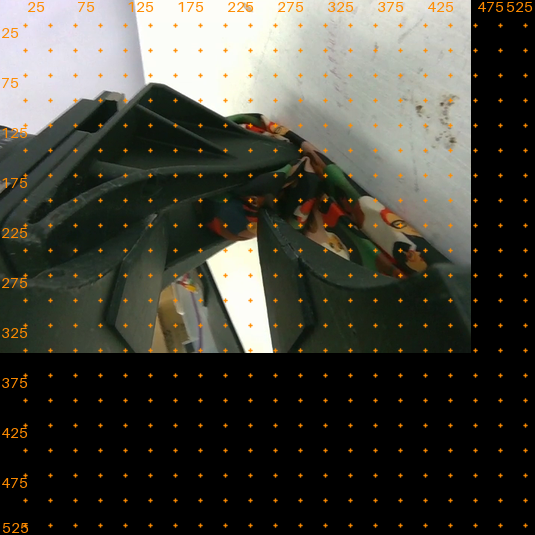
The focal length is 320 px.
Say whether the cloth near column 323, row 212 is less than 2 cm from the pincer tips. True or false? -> false
